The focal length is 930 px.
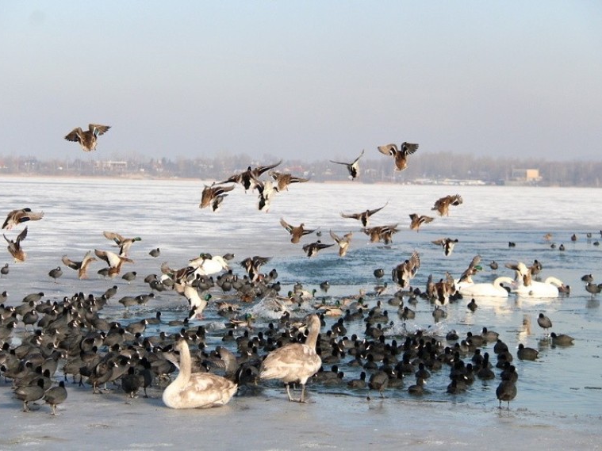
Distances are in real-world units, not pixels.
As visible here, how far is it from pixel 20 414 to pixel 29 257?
16.3 meters

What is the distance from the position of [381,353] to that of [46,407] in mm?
5076

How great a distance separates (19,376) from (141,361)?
1.49 m

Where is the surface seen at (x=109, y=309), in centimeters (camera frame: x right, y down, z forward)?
(-369, 162, 1779)

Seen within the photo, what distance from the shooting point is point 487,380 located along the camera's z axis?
12.2 metres

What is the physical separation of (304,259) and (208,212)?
23.2m

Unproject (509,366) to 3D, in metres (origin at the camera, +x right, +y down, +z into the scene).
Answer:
(2.69, 1.82, 11.98)

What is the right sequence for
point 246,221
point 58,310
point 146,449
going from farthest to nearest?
point 246,221, point 58,310, point 146,449

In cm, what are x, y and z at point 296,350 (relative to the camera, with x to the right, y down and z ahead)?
(-5, 142, 1049)

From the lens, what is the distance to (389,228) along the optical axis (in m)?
15.5

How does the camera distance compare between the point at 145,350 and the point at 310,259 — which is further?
the point at 310,259

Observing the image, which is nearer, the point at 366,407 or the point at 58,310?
the point at 366,407

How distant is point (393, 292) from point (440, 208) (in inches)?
215

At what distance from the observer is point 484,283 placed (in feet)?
72.5

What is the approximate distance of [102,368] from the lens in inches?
422

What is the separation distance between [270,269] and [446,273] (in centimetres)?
692

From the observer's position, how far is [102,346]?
13.5 meters

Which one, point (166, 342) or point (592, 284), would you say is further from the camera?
point (592, 284)

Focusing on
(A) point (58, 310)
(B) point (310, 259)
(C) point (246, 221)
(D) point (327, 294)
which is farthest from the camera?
(C) point (246, 221)

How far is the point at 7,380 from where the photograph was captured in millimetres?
11314

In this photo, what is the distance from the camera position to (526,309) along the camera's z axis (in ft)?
61.8

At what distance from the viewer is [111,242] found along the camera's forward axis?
2966cm

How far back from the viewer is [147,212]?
48698 millimetres
